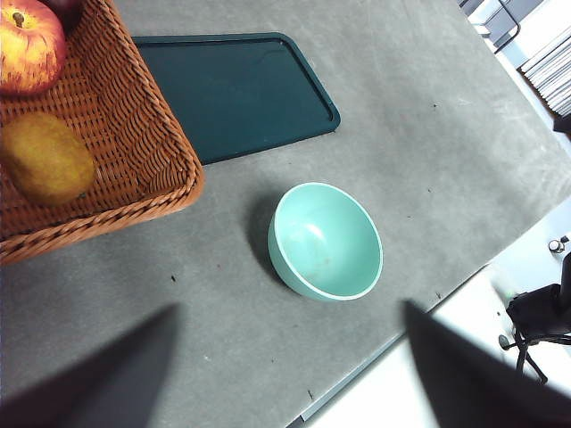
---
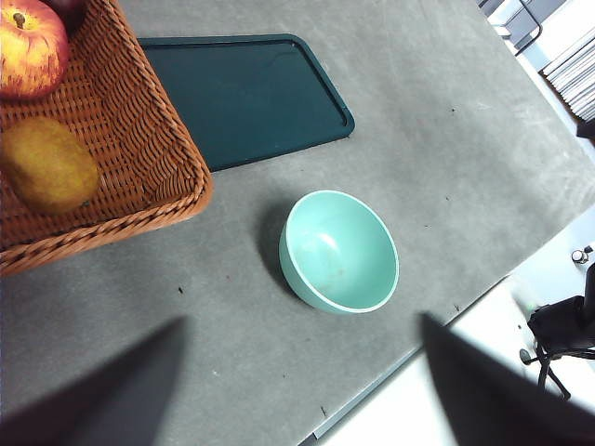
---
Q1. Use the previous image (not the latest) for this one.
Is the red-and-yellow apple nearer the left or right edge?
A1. left

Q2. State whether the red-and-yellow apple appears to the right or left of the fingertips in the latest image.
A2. left

